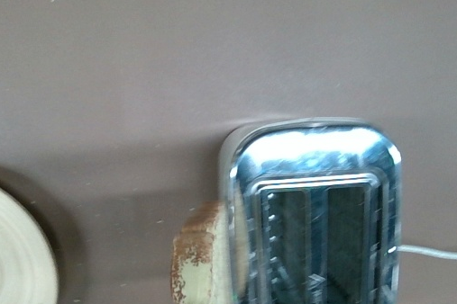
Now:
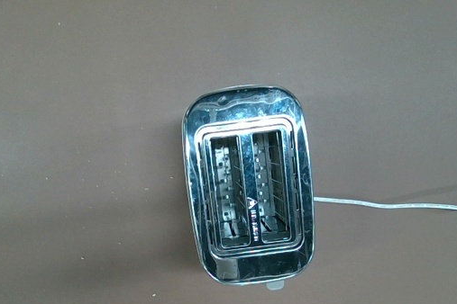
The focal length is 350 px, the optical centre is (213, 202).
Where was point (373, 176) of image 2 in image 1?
[440, 219]
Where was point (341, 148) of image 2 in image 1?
[405, 184]
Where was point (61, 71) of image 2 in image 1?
[55, 65]
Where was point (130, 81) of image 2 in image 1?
[145, 84]
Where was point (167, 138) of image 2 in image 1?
[189, 159]
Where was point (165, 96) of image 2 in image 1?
[190, 106]
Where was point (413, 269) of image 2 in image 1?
out of view
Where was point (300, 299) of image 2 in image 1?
out of view
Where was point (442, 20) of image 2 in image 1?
out of view
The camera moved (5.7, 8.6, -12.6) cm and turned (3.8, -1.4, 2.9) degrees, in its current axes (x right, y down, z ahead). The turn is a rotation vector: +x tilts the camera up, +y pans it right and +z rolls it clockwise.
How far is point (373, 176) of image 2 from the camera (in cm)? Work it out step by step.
Match in image 1: (440, 219)
Lens distortion: small
Without the rotation = (440, 219) rotated by (-3.8, 1.4, -2.9) degrees = (455, 231)
Disparity in x = 455 - 373 = 82 px
Pixels from centre = 455 - 213 = 242 px
Depth = (focal length · move right - pixels from centre · move ahead) / disparity = (350 · 5.7 - 242 · (-12.6)) / 82 = (1995 - (-3049.2)) / 82 = 5044.2 / 82 = 61.5 cm
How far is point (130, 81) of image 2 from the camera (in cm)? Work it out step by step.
Match in image 1: (145, 84)
Lens distortion: small
Without the rotation = (145, 84) rotated by (-3.8, 1.4, -2.9) degrees = (150, 113)
Disparity in y = 113 - 81 = 32 px
Pixels from centre = 113 - 202 = -89 px
Depth = (focal length · move down - pixels from centre · move ahead) / disparity = (350 · 8.6 - (-89) · (-12.6)) / 32 = (3010 - 1121.4) / 32 = 1888.6 / 32 = 59.0 cm
